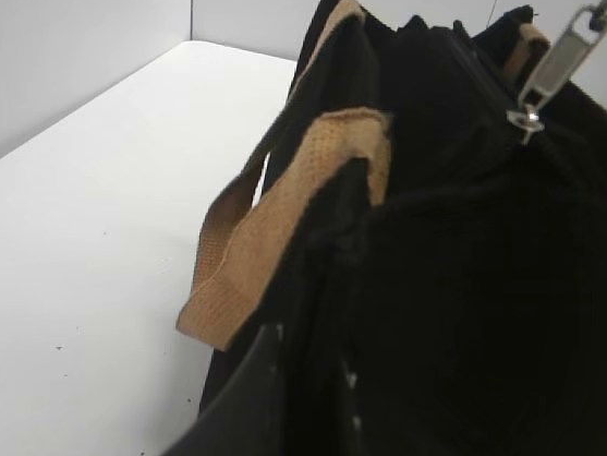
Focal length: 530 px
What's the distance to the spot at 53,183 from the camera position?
41.0cm
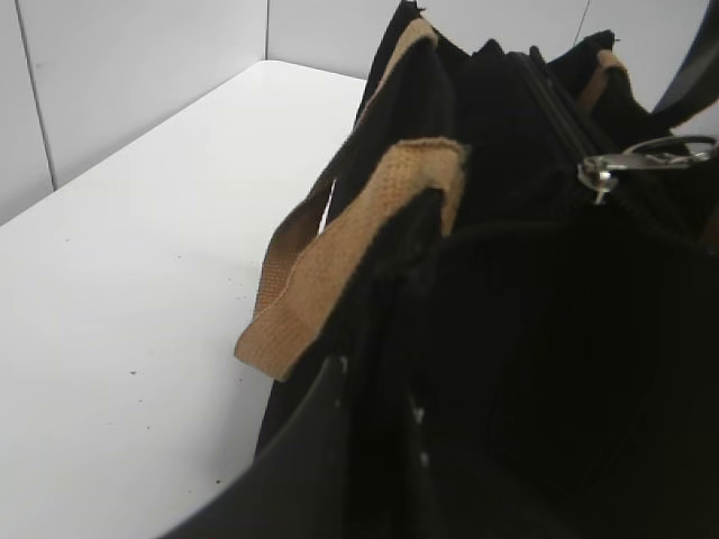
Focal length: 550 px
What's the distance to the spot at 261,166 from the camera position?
50.4cm
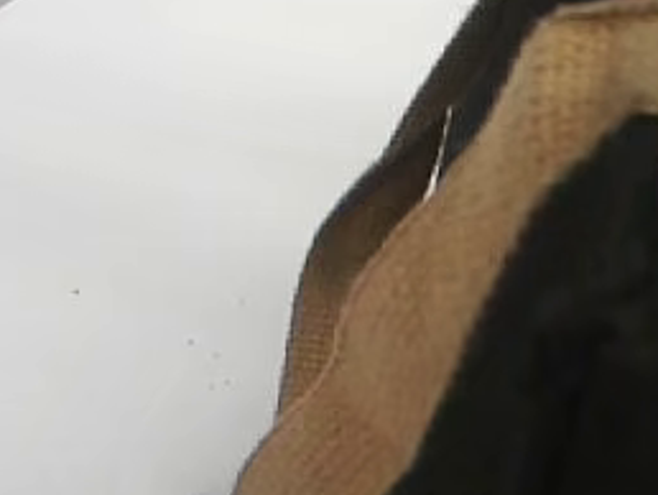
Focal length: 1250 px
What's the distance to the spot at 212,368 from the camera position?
36.8cm
